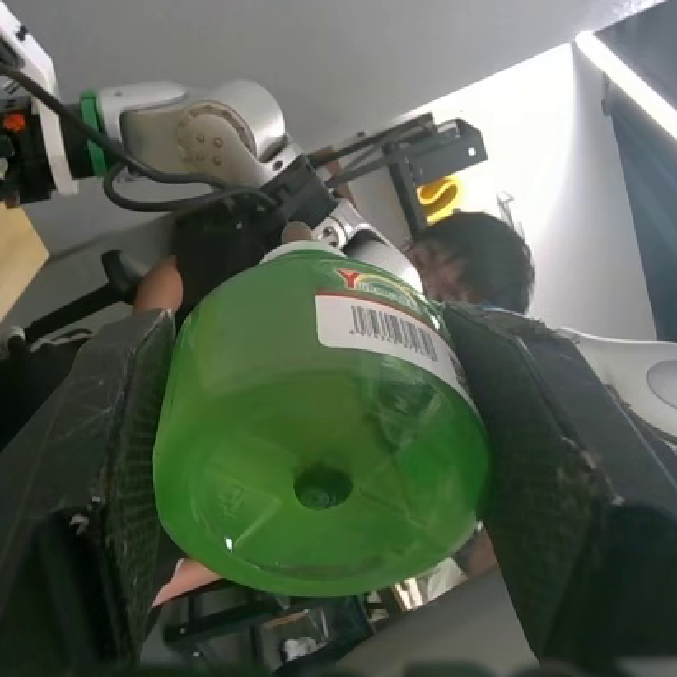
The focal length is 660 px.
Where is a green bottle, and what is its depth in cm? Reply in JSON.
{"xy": [315, 420], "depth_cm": 7.4}
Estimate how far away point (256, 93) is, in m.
0.39
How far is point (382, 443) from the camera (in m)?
0.07
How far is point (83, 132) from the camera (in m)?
0.38
